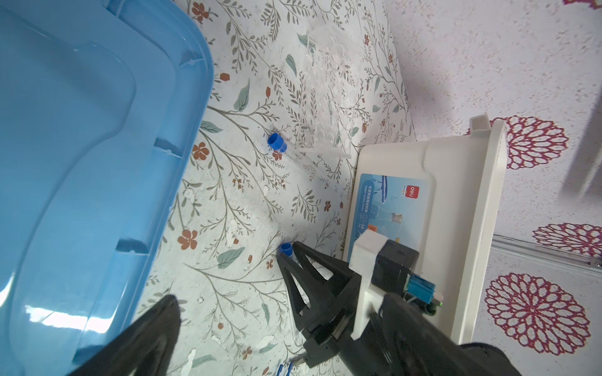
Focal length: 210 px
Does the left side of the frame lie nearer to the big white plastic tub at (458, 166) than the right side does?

No.

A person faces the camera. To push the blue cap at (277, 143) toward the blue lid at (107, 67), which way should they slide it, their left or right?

Right.

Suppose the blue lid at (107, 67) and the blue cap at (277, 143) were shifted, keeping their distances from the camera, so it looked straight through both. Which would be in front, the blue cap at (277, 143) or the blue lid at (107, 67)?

The blue lid.

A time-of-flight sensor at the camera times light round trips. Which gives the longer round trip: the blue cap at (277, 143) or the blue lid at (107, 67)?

The blue cap.

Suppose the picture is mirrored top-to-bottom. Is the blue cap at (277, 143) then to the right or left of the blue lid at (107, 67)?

Right.

